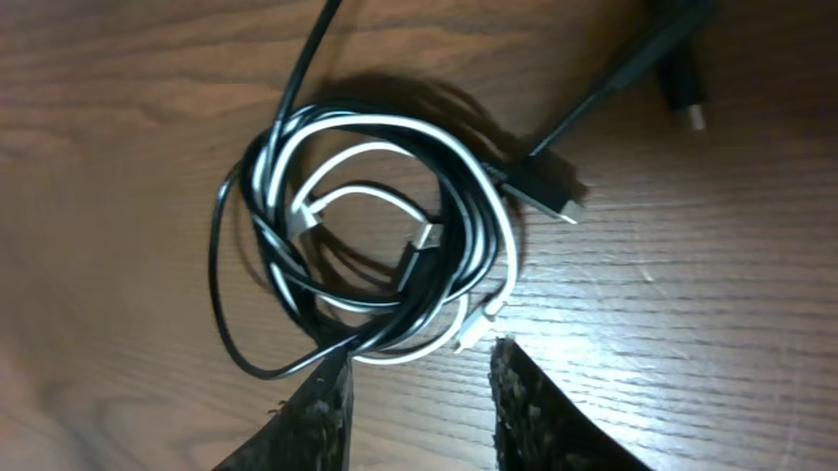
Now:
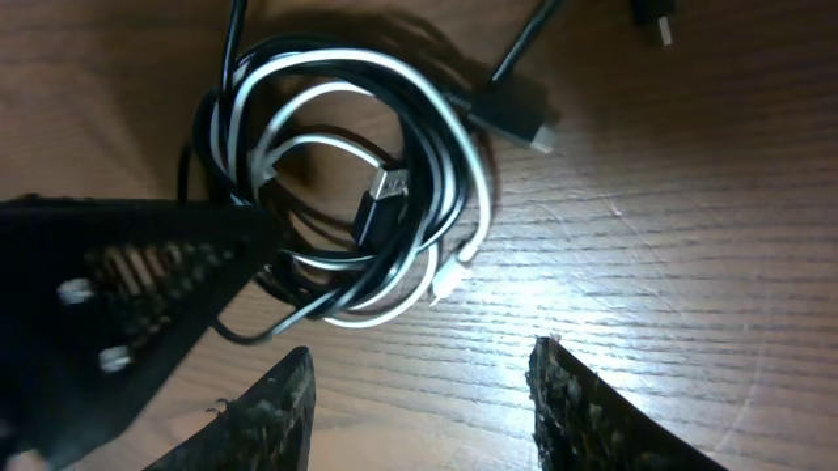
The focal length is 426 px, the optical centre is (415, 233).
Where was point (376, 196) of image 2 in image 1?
[419, 247]
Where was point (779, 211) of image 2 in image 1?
[809, 287]
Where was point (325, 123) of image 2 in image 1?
[371, 177]
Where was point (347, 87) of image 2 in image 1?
[392, 147]
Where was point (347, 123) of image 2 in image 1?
[392, 179]
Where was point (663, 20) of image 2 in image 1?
[695, 107]
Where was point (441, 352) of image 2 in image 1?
[472, 400]
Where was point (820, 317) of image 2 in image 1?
out of view
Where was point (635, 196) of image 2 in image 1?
[667, 265]
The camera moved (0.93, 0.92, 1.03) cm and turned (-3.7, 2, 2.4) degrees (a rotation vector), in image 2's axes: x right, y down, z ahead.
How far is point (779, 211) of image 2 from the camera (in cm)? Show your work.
In image 1: (809, 287)
Lens distortion: small
Without the rotation = (809, 287) rotated by (3.7, -2, -2.4) degrees = (782, 242)
Parallax in y = 242 - 211 = 31 px
Pixels from centre = 242 - 233 = 9 px
Depth = (focal length * move down - pixels from centre * move ahead) / parallax = (426 * 0.92 - 9 * 1.03) / 31 = (391.92 - 9.27) / 31 = 382.65 / 31 = 12.3 cm
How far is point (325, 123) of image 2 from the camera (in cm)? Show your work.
In image 1: (371, 177)
Lens distortion: small
Without the rotation = (371, 177) rotated by (3.7, -2, -2.4) degrees = (352, 151)
Parallax in y = 151 - 123 = 28 px
Pixels from centre = 151 - 233 = -82 px
Depth = (focal length * move down - pixels from centre * move ahead) / parallax = (426 * 0.92 - (-82) * 1.03) / 28 = (391.92 - (-84.46)) / 28 = 476.38 / 28 = 17.0 cm
